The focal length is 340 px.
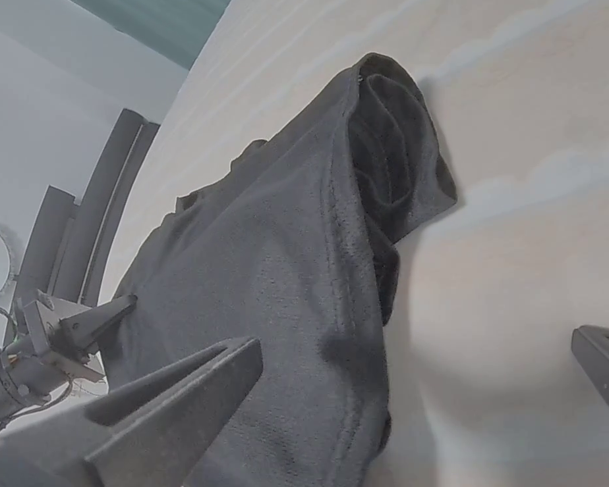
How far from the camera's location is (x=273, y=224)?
0.164 metres

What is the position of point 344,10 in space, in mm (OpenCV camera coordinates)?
(23, -190, 240)

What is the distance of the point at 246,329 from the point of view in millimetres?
173

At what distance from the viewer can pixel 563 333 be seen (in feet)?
0.245

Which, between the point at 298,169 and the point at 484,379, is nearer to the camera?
the point at 484,379

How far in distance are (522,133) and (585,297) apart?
60mm

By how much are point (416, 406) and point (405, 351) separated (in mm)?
19

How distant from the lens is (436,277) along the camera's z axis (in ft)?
0.372

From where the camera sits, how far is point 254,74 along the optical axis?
0.363 metres

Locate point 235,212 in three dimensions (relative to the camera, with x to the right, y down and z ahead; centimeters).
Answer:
(-3.9, -1.7, 20.0)

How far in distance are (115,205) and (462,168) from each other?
2.304m

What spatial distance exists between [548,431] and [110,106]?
2571mm

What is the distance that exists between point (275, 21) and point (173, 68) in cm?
226.5

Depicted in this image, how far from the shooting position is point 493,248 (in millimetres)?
98

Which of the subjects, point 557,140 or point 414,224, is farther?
point 414,224

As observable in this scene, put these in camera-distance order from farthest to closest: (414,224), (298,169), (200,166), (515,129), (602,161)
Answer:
(200,166), (298,169), (414,224), (515,129), (602,161)

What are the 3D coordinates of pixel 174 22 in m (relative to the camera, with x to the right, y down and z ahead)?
(-0.910, -1.334, 1.918)

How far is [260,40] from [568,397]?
469mm

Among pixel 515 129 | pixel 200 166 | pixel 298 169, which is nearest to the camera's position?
pixel 515 129

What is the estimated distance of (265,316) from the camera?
160 millimetres

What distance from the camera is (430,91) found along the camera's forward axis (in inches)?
5.42

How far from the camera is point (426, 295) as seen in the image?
0.376 ft
